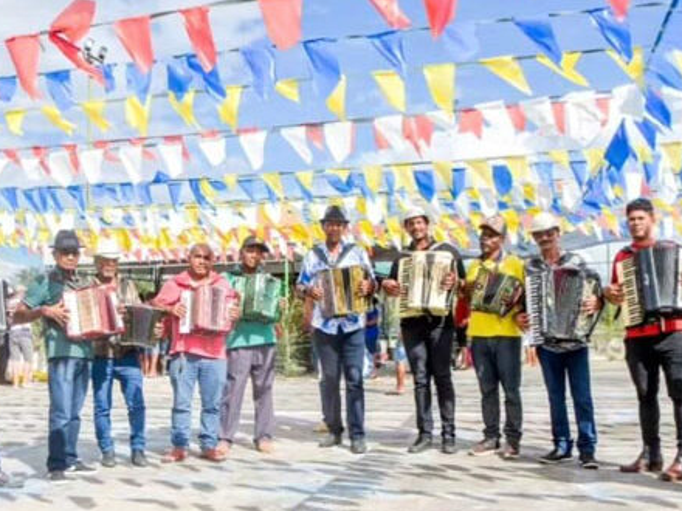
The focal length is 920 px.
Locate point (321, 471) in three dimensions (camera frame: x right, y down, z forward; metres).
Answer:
(-0.13, 1.49, 6.35)

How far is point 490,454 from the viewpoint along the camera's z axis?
22.8 feet

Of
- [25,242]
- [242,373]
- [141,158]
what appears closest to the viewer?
[242,373]

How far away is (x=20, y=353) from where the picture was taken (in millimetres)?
15876

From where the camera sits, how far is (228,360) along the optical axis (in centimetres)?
737

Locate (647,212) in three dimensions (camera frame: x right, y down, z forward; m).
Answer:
(2.00, -0.28, 6.01)

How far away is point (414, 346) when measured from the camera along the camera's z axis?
23.4ft

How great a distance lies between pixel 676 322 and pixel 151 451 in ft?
13.9

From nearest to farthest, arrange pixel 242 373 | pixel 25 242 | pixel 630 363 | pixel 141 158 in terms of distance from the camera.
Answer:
pixel 630 363 → pixel 242 373 → pixel 141 158 → pixel 25 242

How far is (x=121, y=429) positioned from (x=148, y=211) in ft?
39.3

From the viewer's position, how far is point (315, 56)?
8.68 m

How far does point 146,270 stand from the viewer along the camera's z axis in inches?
938

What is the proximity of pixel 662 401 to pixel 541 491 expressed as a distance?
606 centimetres

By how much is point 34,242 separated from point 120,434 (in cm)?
1606

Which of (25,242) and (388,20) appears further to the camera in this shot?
(25,242)

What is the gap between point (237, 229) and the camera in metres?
20.9

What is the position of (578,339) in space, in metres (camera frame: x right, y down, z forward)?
(1.66, 0.59, 6.41)

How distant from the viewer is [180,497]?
5.55 m

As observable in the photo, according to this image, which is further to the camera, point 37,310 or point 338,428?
point 338,428

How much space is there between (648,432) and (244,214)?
14342 mm

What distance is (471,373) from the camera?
55.9ft

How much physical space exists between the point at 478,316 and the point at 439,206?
41.8ft
